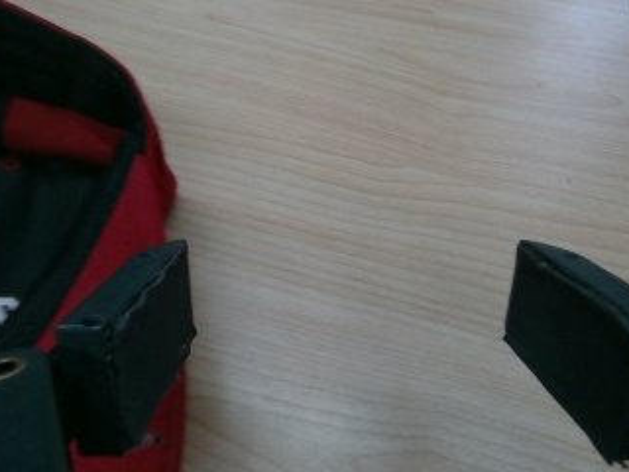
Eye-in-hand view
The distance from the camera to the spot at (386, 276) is 167mm.
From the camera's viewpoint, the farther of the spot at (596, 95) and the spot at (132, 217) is the spot at (596, 95).
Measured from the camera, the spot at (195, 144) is 208mm away.
